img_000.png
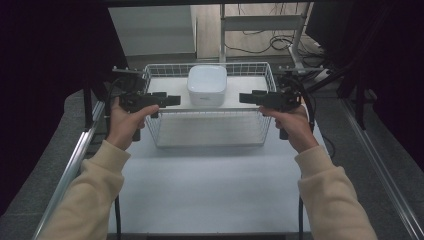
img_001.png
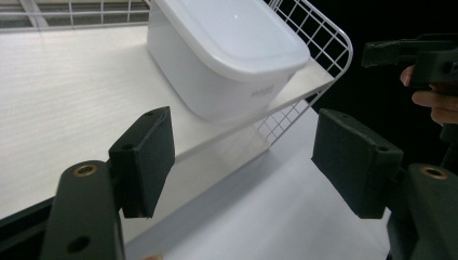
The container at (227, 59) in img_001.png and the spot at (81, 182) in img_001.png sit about 11.2cm from each other.
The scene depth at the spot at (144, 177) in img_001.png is 7.6cm.
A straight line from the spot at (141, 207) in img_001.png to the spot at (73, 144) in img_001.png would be 10.4cm long.
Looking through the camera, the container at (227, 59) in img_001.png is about 15.1cm away.
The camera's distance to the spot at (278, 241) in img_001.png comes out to 38.5cm.
